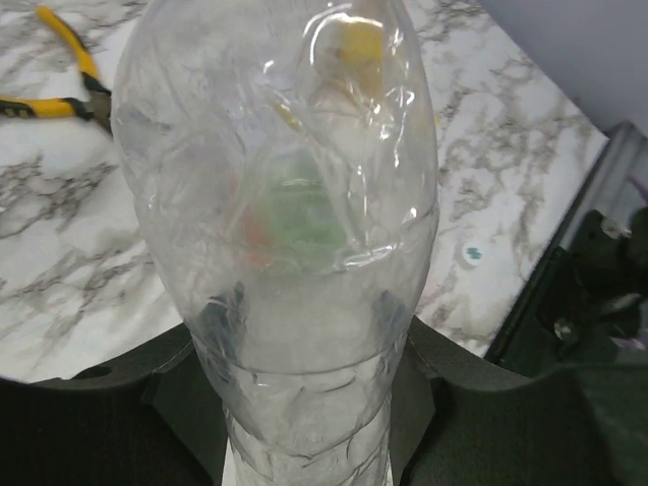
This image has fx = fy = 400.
A string stretched from the spot at (166,399) to the spot at (472,302) would measure 40.7 centimetres.
The photo places the spot at (131,297) at a depth of 31.9 centimetres.
Straight-line distance, the spot at (117,310) to the spot at (551,295): 45.7 centimetres.
The spot at (551,295) appears at a camera distance of 46.4 centimetres.
